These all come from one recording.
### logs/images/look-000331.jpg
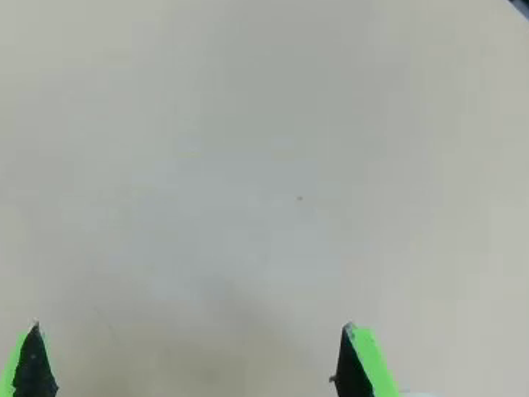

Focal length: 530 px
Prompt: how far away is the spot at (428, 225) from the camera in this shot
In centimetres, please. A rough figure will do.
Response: 29

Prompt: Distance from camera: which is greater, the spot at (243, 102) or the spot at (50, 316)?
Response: spot at (243, 102)

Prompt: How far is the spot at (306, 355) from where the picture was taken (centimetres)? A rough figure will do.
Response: 26

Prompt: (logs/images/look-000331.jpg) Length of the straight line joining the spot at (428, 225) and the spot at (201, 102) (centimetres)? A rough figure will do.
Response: 14

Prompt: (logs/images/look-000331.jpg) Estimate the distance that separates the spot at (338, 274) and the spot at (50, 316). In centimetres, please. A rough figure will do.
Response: 15

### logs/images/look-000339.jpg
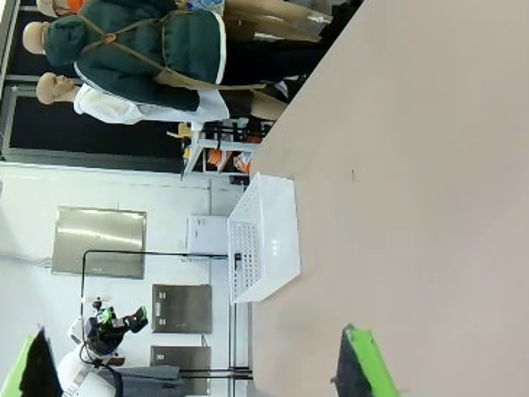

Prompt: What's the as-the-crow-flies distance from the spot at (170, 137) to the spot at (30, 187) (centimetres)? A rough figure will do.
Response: 132

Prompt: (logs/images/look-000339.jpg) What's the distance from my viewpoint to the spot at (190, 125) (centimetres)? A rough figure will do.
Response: 342

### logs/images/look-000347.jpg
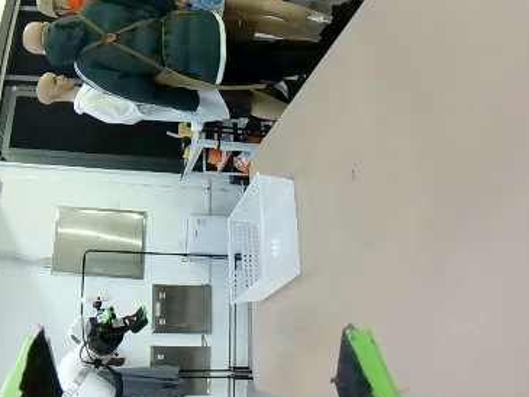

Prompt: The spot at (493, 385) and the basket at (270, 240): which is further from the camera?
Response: basket at (270, 240)

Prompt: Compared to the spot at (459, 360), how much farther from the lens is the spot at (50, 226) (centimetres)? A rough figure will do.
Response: 368

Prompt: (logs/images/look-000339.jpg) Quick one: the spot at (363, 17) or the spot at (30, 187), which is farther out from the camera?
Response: spot at (30, 187)

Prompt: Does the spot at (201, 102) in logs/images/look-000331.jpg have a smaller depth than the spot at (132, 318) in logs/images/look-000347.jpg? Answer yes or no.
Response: Yes

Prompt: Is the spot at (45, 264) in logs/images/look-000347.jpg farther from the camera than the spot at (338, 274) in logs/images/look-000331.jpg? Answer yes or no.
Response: Yes

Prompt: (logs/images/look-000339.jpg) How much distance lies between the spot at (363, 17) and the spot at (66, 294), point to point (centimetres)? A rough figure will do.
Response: 390

